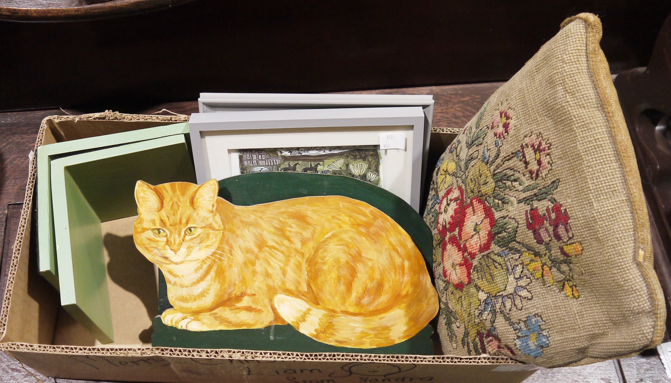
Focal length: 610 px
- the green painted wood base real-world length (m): 0.344
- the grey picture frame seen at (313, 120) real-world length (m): 0.302
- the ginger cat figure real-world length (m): 0.384
